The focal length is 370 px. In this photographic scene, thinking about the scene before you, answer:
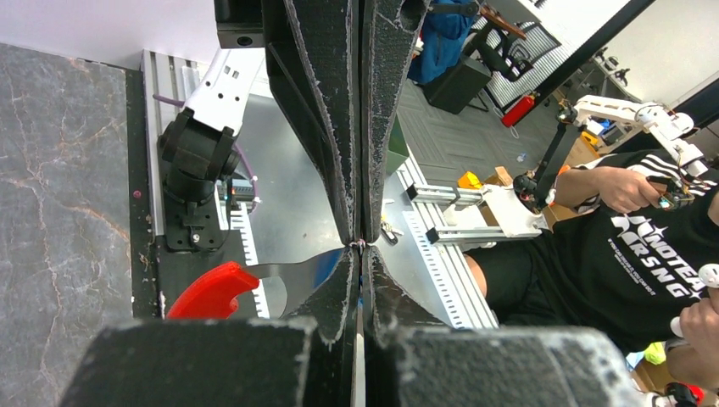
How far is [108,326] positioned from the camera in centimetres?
39.1

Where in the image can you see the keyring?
(389,232)

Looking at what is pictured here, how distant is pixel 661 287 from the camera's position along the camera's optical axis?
2.539 feet

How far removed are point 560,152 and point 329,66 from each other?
0.89 metres

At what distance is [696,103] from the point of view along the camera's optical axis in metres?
3.06

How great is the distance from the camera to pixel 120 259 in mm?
436

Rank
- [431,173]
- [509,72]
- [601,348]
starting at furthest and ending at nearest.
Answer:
1. [509,72]
2. [431,173]
3. [601,348]

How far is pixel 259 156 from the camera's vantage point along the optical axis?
2.138ft

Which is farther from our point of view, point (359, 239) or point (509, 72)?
point (509, 72)

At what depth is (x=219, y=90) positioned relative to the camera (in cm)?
41.3

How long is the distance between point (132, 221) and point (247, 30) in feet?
1.39

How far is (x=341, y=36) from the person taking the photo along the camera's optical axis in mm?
100

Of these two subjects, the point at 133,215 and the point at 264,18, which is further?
the point at 133,215

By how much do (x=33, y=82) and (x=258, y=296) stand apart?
1.416ft

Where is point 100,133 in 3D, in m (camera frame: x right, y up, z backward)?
(-0.376, 0.100, -0.514)

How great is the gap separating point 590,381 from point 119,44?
79.5 centimetres

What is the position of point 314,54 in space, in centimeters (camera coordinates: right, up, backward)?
(-1.4, 4.1, -10.1)

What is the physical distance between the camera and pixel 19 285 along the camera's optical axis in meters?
0.37
